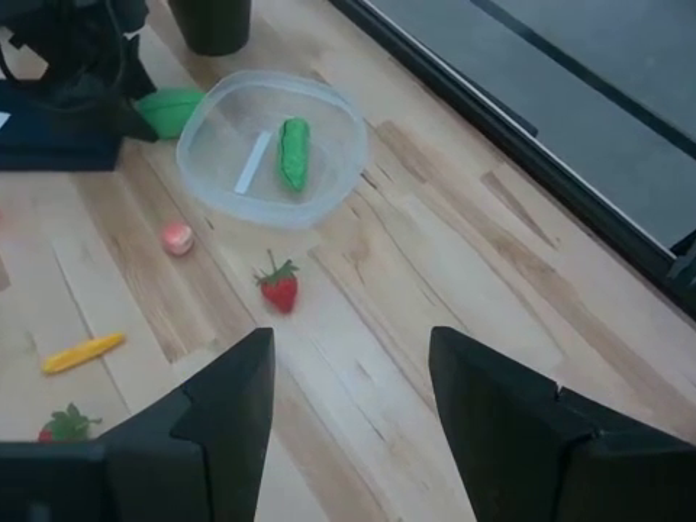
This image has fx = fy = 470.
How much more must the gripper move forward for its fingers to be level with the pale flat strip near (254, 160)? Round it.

About 40 centimeters.

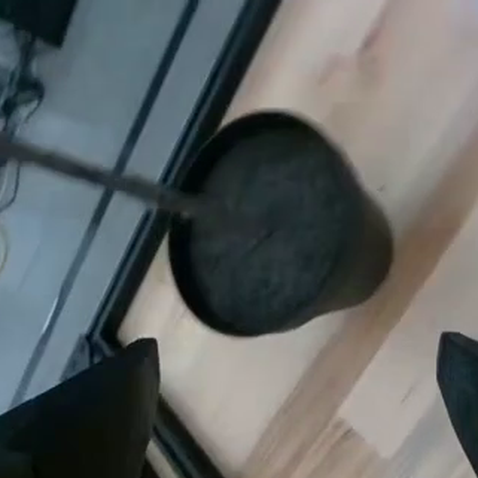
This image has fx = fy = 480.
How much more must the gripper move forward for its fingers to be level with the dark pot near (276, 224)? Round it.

About 16 centimeters.

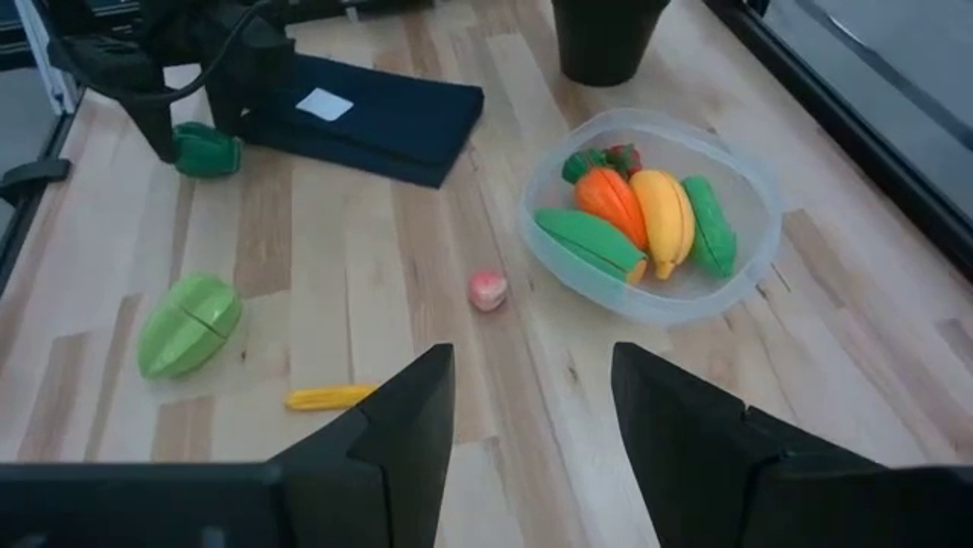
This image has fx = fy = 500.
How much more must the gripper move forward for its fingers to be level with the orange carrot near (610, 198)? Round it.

About 27 centimeters.

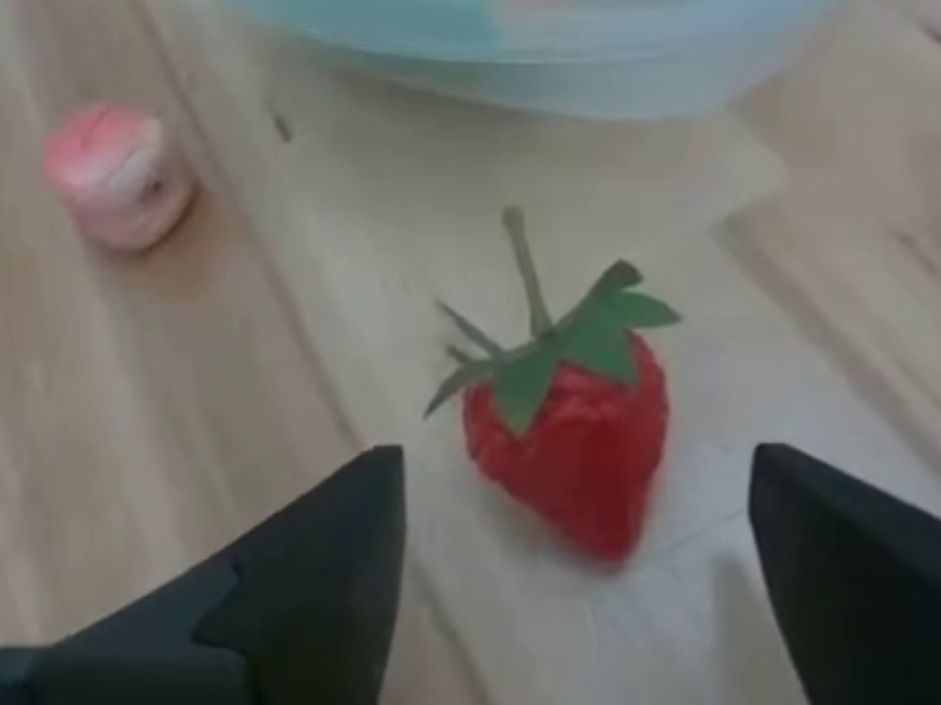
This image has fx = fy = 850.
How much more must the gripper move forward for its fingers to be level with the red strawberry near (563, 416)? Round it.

About 1 centimeter.

